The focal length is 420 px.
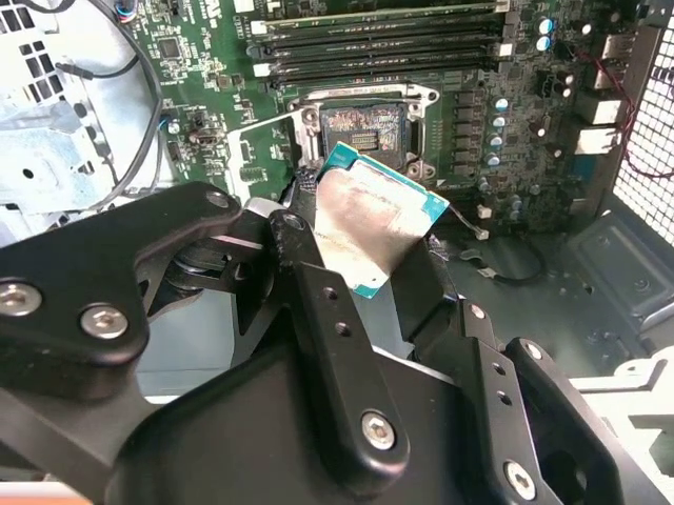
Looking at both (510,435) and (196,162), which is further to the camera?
(196,162)

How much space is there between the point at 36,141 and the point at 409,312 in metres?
0.214

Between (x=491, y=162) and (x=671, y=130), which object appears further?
(x=491, y=162)

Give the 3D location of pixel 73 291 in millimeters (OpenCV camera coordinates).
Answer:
(-40, 6, 63)

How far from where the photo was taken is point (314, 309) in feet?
0.260

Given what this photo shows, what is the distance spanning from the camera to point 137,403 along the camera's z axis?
0.205ft

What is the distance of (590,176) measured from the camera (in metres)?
0.296

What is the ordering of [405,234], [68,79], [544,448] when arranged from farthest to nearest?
[68,79]
[405,234]
[544,448]

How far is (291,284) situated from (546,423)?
6.8cm

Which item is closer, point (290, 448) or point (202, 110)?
point (290, 448)

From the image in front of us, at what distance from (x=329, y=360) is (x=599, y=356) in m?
0.230

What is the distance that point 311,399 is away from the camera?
2.72 inches

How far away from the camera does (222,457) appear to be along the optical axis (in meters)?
0.056

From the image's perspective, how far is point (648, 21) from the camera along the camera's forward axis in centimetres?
23.0

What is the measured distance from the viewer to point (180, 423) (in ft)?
0.187

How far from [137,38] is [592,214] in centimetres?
33.0

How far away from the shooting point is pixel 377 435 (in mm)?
61

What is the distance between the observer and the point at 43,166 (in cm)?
22.6

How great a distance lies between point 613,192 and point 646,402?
13.4cm

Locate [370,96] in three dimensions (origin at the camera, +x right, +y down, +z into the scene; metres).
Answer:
(0.024, -0.104, 0.280)

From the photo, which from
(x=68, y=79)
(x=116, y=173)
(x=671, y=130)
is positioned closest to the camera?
(x=671, y=130)

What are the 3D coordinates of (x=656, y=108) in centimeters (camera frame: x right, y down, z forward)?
(18.0, -8.0, 23.2)

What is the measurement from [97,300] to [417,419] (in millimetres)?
57
